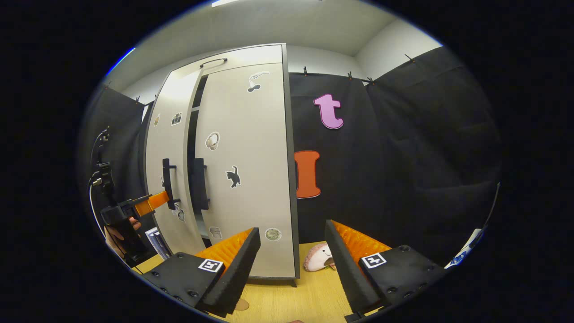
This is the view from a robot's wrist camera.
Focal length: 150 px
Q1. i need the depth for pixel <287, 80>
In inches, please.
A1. around 14.5 inches

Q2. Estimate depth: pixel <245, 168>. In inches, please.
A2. around 13.9 inches

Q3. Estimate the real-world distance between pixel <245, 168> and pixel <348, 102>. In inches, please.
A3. around 36.1 inches

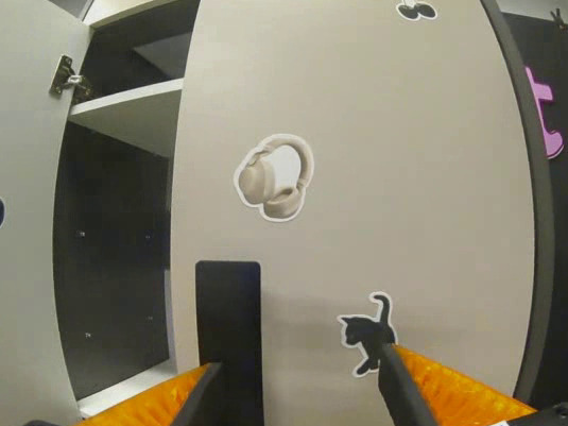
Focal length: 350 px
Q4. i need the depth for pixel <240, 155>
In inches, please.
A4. around 10.0 inches

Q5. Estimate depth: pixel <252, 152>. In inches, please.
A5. around 10.0 inches

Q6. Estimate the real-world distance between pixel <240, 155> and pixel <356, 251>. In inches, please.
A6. around 4.6 inches

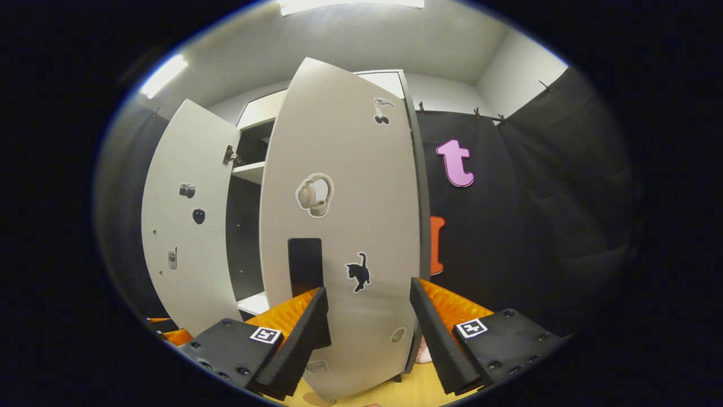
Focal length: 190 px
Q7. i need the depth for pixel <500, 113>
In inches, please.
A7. around 46.8 inches

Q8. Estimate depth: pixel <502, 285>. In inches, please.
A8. around 25.8 inches

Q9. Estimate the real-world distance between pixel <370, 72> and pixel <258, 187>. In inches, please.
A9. around 22.7 inches

